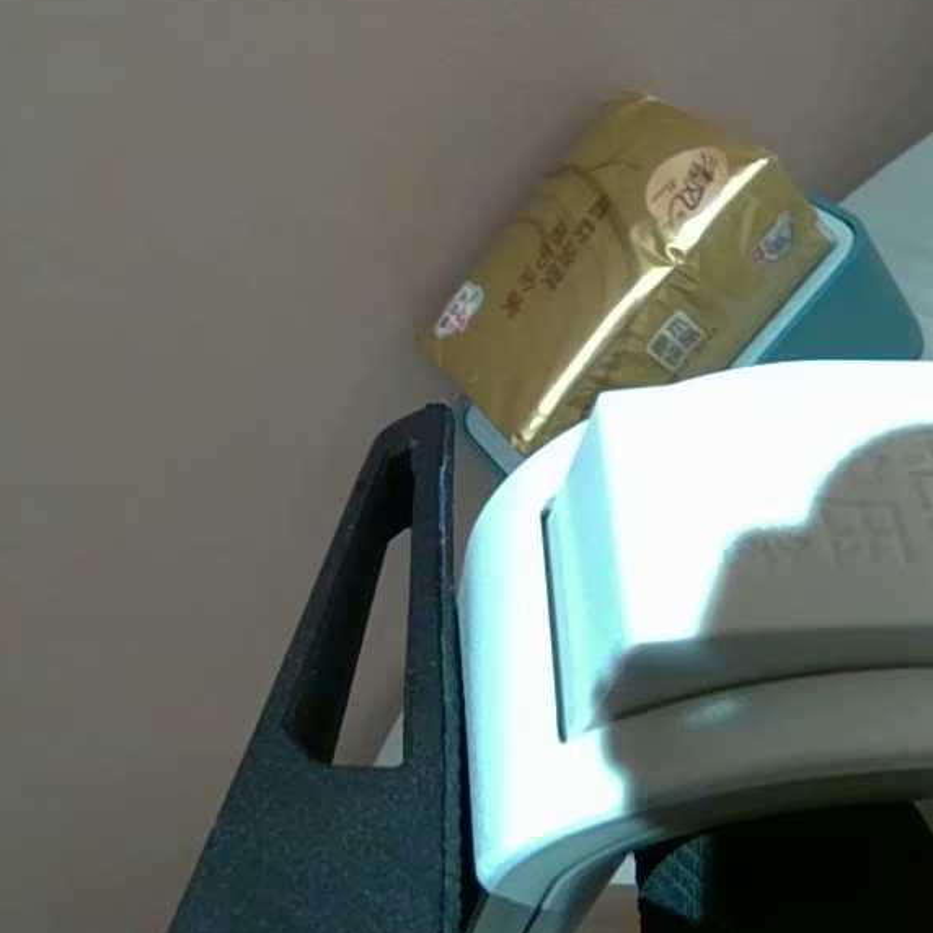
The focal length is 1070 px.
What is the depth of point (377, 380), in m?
0.486
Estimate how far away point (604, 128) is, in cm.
44.8
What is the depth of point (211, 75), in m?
0.372
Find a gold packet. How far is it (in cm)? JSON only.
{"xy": [659, 250], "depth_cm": 40.1}
